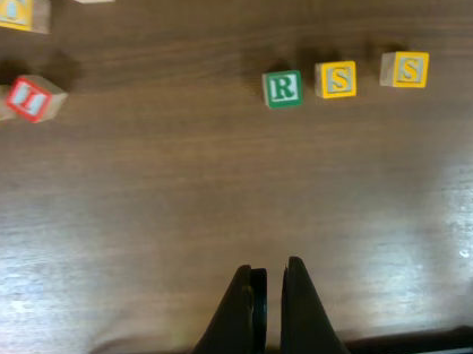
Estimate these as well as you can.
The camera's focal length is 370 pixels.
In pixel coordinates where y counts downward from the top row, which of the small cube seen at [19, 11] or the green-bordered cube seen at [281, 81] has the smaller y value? the small cube
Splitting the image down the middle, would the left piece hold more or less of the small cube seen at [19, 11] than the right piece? more
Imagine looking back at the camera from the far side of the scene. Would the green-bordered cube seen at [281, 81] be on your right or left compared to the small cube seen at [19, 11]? left
